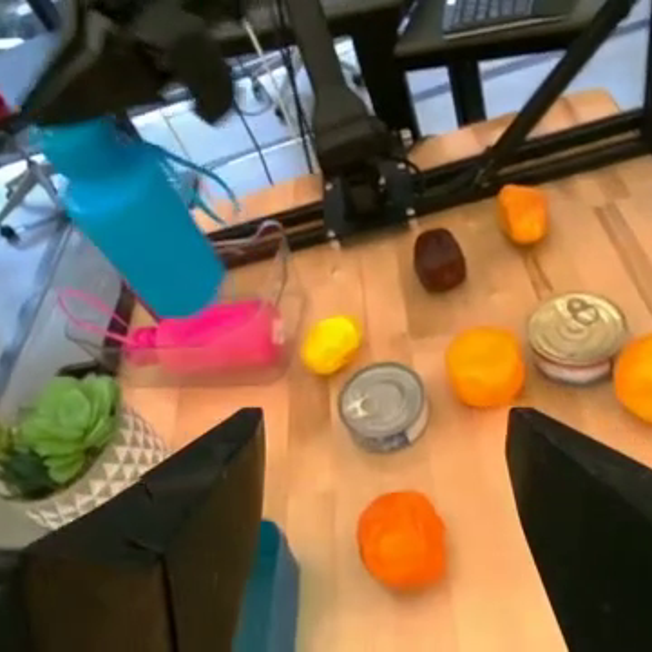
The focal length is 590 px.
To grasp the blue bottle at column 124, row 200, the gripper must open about 6.9 centimetres.
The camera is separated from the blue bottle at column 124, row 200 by 38.7 centimetres.
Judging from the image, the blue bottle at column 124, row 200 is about 15.7 centimetres long.
